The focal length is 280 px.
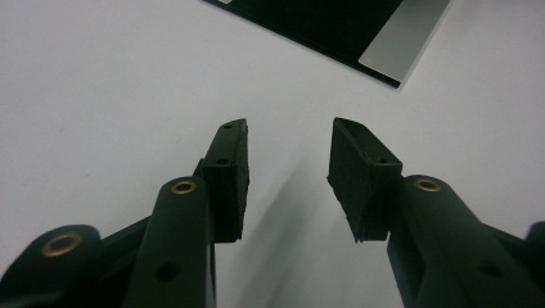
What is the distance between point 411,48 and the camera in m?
0.19

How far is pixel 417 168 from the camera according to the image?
14.3cm

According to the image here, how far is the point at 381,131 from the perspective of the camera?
0.15 m

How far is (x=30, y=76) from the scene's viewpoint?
0.17 m

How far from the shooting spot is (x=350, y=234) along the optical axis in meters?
0.13

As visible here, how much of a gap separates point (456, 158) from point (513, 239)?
0.316 ft

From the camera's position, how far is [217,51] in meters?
0.18

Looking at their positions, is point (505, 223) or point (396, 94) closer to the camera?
point (505, 223)

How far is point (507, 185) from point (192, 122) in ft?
0.55

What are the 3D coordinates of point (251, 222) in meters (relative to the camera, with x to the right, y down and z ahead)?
(-0.010, 0.031, 0.127)

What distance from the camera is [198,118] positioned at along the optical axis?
0.15 metres

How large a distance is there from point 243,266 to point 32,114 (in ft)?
0.47

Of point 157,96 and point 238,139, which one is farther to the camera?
point 157,96

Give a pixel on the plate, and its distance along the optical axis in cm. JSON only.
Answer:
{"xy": [402, 39], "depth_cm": 19.3}

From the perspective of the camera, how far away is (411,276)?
6.2 cm

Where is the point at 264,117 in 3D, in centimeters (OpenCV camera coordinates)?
(-0.5, -2.1, 15.7)

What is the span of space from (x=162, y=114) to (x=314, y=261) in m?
0.11

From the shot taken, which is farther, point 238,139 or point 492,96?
point 492,96
